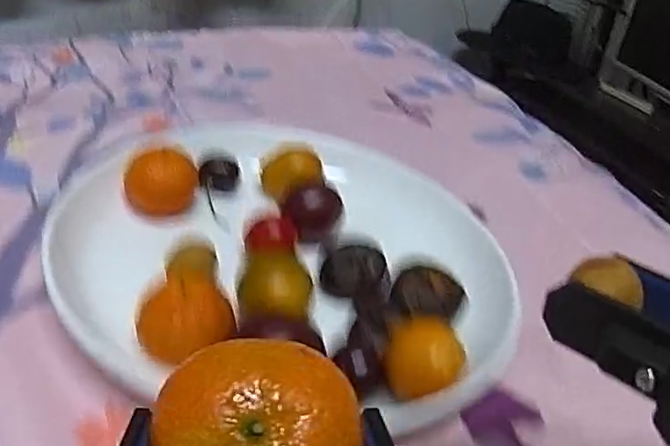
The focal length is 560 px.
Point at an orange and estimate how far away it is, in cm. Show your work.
Location: (254, 425)
Edges: (150, 442), (362, 442)
Span in the image = 362 - 150 = 212 px
True span ≈ 4.0 cm
Depth = focal length * true span / span in the image = 560 * 4.0 / 212 = 10.6 cm
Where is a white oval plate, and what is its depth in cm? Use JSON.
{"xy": [102, 251], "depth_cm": 30.3}
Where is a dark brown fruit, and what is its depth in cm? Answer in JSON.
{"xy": [422, 289], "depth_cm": 28.1}
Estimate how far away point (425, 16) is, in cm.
121.5
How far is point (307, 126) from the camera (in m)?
0.479
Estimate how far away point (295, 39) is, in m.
0.656
